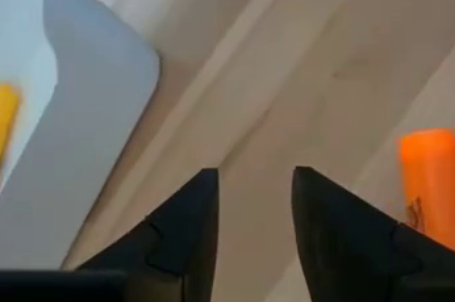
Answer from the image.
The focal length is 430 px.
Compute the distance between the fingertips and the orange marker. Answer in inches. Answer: 2.5
